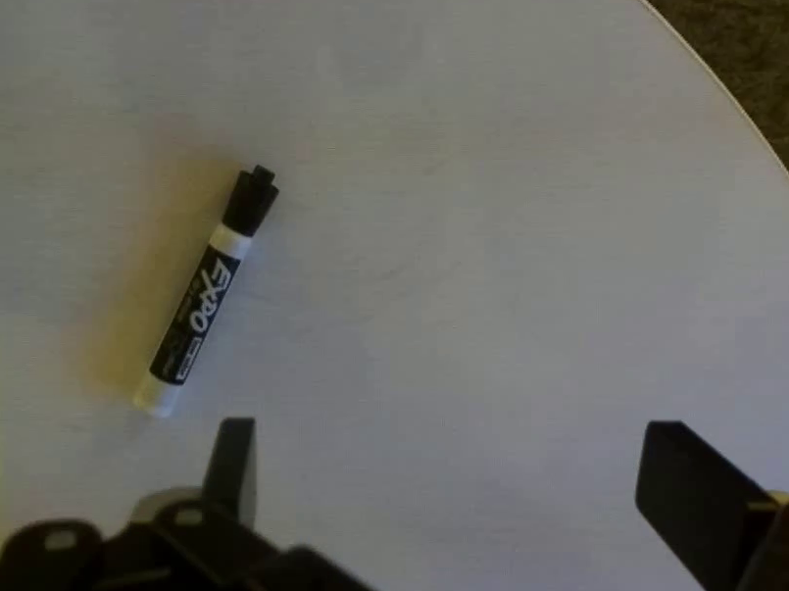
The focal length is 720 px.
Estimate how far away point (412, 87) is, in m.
0.309
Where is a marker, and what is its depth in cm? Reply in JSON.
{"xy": [253, 196], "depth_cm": 30.9}
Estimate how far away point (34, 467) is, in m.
0.350
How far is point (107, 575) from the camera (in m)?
0.108
